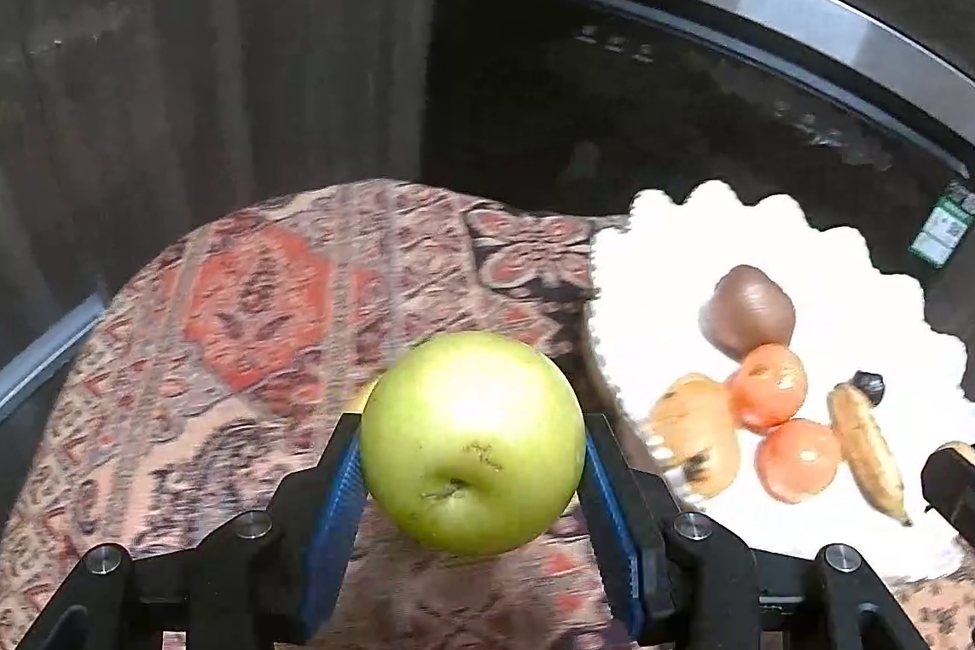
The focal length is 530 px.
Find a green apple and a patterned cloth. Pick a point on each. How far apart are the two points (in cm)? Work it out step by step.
Green apple: pixel (472, 452), depth ~ 8.9 cm
Patterned cloth: pixel (238, 328), depth ~ 28.4 cm
Gap in the image plane ~ 13.6 cm
Depth gap = 28.4 - 8.9 = 19.5 cm
Distance = sqrt(gap in the image plane**2 + depth gap**2) = sqrt(13.6**2 + 19.5**2) = 23.8 cm
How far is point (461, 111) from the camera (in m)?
0.562
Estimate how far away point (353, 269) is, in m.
0.331
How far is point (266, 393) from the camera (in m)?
0.256
